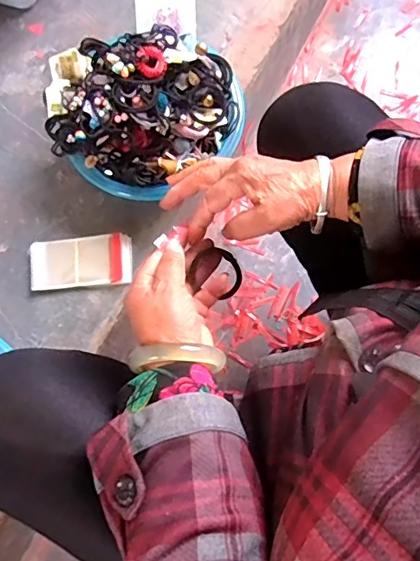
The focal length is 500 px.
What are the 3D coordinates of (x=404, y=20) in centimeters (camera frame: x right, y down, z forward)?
(37.8, -50.0, 93.8)

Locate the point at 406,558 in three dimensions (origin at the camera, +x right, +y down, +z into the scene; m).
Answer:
(0.072, 0.102, 0.177)

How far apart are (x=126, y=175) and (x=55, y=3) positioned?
1.167ft

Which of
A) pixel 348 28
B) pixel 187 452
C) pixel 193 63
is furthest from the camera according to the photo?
pixel 348 28

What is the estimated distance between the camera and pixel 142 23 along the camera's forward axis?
0.636 meters

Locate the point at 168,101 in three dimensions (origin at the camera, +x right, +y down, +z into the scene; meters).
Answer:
(-0.048, -0.210, 0.586)

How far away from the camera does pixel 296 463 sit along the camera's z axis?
303 millimetres

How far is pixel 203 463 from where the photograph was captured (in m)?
0.326

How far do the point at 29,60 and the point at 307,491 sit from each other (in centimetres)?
72.1

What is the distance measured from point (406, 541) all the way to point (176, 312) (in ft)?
0.767

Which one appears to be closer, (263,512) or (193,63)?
(263,512)

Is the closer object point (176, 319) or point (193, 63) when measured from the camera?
point (176, 319)

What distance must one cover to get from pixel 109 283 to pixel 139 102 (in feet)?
0.737

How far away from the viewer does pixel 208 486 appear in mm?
318

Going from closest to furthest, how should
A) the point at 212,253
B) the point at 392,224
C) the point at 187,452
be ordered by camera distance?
the point at 187,452 < the point at 392,224 < the point at 212,253

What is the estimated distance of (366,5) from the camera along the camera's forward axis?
37.62 inches

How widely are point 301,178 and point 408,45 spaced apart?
0.715 m

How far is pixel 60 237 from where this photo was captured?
67.2 cm

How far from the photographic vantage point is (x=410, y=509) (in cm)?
18.7

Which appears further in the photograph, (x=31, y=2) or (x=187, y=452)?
(x=31, y=2)

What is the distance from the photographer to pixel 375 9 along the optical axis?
95.4 centimetres

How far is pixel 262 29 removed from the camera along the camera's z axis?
2.389 ft

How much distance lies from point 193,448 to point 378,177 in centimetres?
23.8
